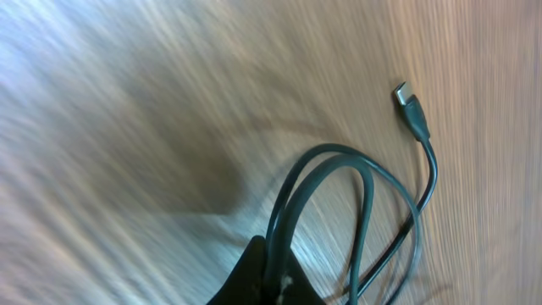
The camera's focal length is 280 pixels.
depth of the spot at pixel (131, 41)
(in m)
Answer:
0.076 m
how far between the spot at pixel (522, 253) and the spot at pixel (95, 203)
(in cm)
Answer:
32.8 cm
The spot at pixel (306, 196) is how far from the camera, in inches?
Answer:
4.0 in
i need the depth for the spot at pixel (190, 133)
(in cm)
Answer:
9.1 cm
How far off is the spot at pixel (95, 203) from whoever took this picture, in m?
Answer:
0.085 m
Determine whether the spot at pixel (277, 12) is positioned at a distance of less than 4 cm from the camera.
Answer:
No
